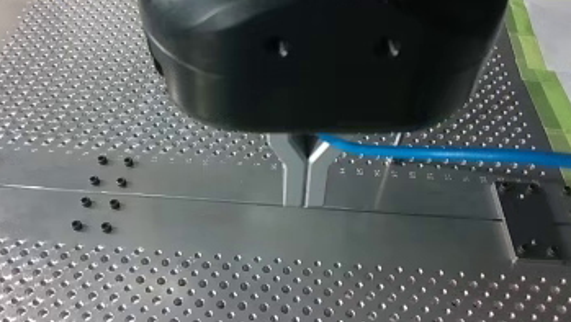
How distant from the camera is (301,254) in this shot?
50.1 cm

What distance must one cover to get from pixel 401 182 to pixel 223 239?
8.41 inches

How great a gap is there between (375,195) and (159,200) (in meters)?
0.238

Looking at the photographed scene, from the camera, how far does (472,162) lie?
595 mm

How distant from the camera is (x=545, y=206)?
0.554 metres

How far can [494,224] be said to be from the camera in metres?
0.538

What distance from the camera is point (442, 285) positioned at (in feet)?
1.597

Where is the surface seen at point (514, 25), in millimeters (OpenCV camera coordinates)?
(354, -210, 788)

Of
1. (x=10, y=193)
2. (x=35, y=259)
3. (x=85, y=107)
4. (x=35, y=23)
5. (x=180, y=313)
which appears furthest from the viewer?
(x=35, y=23)

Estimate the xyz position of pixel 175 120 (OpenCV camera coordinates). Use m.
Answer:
(-0.137, -0.051, 0.619)

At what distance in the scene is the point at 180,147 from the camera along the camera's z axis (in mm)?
588

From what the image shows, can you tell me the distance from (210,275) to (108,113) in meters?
0.267

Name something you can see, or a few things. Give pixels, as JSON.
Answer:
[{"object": "cable", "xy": [457, 154]}]

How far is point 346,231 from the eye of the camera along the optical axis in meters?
0.523

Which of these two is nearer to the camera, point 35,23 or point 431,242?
point 431,242

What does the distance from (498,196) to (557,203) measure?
65 millimetres

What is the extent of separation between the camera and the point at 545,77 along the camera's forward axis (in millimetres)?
707

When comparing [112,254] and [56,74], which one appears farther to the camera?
[56,74]
